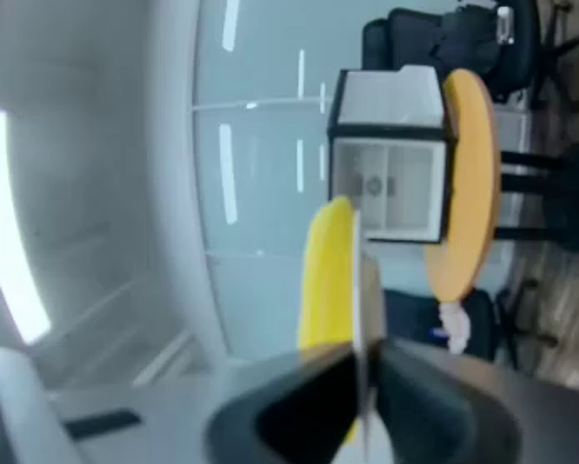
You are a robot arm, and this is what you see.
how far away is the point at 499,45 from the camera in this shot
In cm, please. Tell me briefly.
67.8 cm, roughly.

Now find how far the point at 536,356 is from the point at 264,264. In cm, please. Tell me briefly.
About 186.0 cm apart.

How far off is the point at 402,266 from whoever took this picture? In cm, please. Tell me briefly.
Maybe 150.5 cm.

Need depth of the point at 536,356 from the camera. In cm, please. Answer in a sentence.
That's 88.7 cm.

